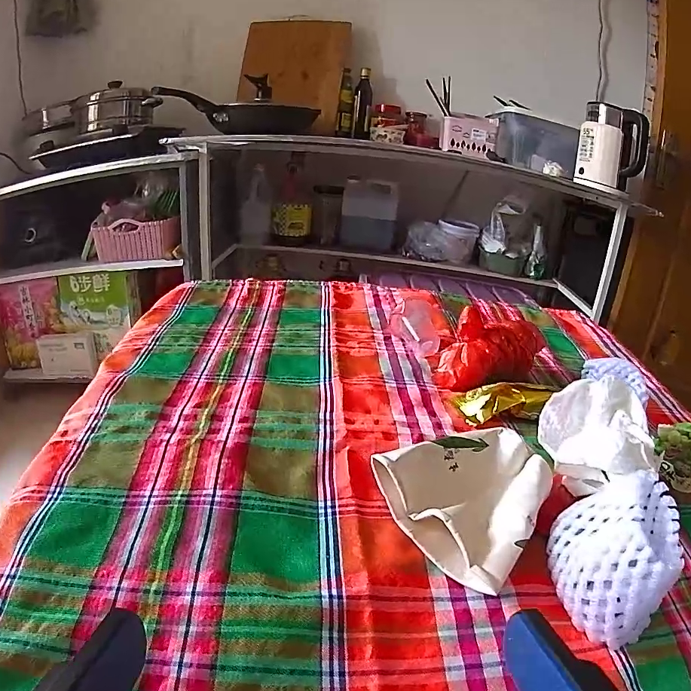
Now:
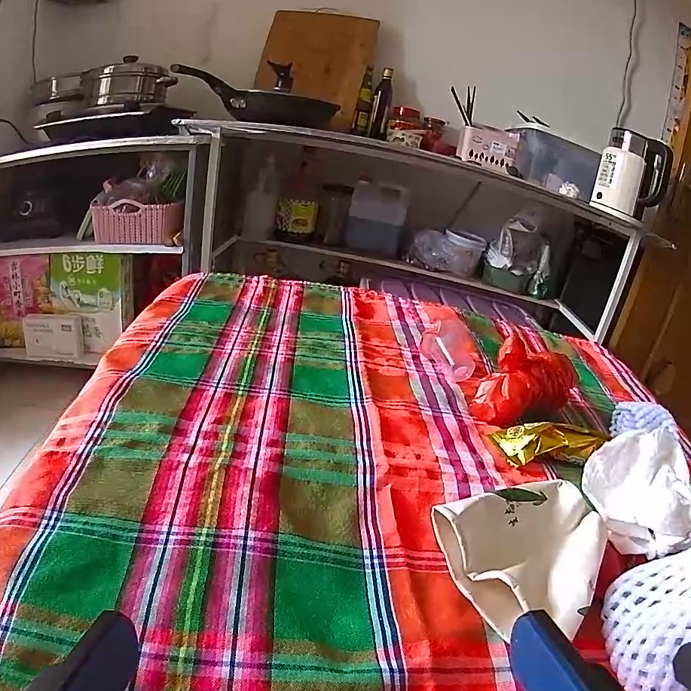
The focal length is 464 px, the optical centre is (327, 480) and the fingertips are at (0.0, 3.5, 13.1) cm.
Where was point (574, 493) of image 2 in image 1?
[515, 438]
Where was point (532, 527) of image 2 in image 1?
[472, 471]
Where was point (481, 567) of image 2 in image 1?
[419, 507]
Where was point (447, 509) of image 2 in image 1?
[383, 457]
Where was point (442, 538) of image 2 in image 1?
[382, 484]
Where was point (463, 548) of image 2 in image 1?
[400, 491]
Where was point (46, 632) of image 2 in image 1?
[45, 577]
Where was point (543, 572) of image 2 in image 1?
[483, 511]
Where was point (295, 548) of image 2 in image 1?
[256, 502]
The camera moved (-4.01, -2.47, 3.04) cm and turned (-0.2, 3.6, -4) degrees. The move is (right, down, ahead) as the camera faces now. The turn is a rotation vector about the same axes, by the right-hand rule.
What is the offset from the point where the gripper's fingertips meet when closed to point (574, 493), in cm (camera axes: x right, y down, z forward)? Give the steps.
Same point in image 1: (515, 438)
Lens distortion: too large to triangulate
Estimated depth ≈ 22.2 cm
Right of the camera ≈ 13.1 cm
Down from the camera ≈ 0.7 cm
From the fingertips = (right, down, depth) - fingertips = (13.1, 0.7, 22.2) - (0.0, 3.5, 13.1) = (13.1, -2.8, 9.1) cm
Between the fingers? no
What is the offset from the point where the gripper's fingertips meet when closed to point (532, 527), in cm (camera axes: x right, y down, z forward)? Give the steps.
Same point in image 1: (472, 471)
Lens distortion: too large to triangulate
Estimated depth ≈ 21.9 cm
Right of the camera ≈ 10.4 cm
Down from the camera ≈ 2.4 cm
From the fingertips = (right, down, depth) - fingertips = (10.4, 2.4, 21.9) - (0.0, 3.5, 13.1) = (10.4, -1.1, 8.8) cm
Between the fingers? no
